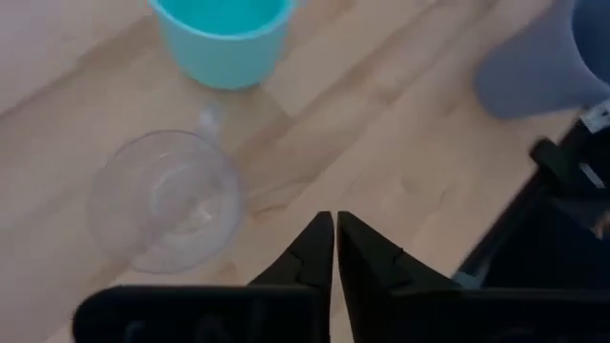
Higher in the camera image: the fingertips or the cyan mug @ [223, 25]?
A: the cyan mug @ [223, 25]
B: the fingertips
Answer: A: the cyan mug @ [223, 25]
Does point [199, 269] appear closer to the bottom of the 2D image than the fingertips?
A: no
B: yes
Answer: B: yes
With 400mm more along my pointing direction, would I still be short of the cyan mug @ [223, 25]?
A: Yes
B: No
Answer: B: No
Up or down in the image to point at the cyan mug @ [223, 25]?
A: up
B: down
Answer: A: up
